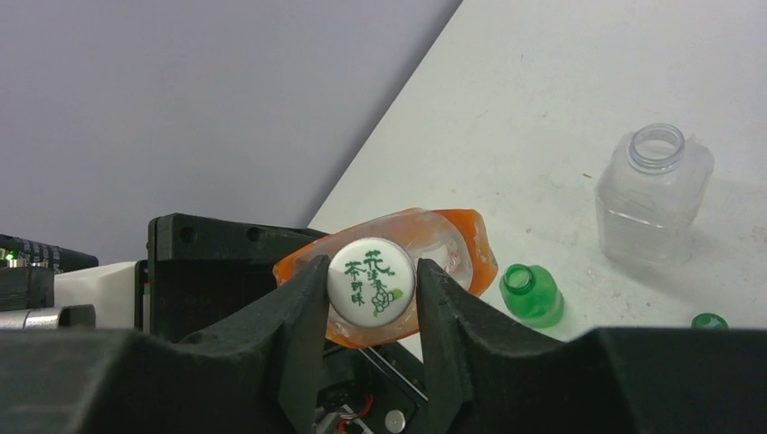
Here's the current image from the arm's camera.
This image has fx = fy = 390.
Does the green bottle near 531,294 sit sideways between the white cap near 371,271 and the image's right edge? yes
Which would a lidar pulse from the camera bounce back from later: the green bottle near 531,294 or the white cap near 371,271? the green bottle
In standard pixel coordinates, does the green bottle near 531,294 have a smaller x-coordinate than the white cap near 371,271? no
